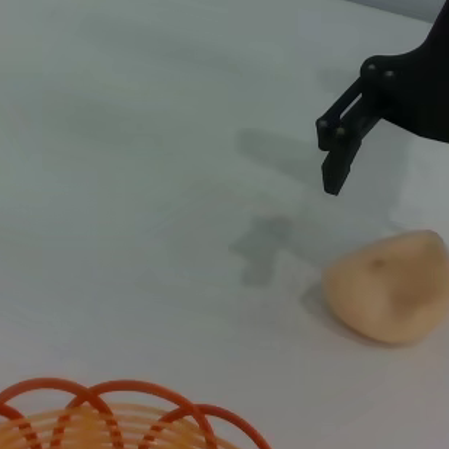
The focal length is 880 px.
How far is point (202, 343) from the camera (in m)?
0.421
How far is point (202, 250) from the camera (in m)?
0.487
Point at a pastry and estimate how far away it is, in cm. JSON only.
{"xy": [390, 286], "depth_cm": 43.5}
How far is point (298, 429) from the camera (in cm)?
38.3
